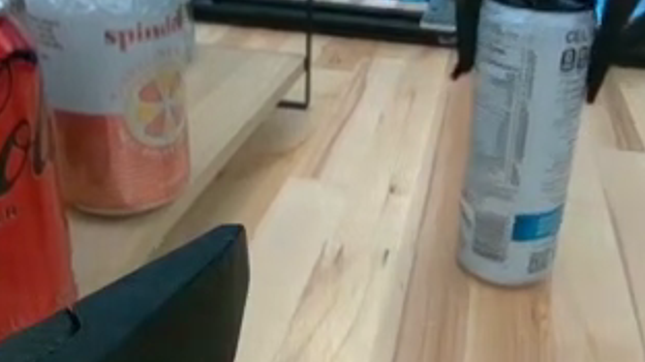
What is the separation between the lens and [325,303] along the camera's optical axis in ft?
1.17

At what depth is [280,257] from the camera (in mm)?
391

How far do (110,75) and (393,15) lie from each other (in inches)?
21.52

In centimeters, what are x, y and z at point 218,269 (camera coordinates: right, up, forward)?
(-1.4, -1.2, 9.4)

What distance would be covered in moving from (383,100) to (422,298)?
0.28 metres

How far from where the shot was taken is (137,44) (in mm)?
297

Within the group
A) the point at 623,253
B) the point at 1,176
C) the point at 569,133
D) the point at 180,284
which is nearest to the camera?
the point at 180,284

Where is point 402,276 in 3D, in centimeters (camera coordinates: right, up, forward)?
(4.5, -5.3, 37.7)

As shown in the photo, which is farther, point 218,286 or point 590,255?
point 590,255

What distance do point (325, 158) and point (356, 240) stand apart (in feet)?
0.36

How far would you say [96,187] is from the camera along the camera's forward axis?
326mm

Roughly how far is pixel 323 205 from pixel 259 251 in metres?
0.06

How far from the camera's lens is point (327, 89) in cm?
61.9

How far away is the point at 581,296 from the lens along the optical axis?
36.0cm

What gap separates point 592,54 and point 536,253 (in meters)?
0.11

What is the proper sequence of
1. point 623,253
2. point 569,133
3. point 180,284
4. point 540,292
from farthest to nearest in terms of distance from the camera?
point 623,253, point 540,292, point 569,133, point 180,284

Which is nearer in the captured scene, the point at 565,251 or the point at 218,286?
the point at 218,286

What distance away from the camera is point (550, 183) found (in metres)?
0.33

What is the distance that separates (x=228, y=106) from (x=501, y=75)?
216mm

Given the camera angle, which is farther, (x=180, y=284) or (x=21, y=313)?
(x=21, y=313)

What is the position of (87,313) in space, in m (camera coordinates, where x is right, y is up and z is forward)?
(-0.026, -0.015, 0.078)

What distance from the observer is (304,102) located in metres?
0.59

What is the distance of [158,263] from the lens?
0.304ft
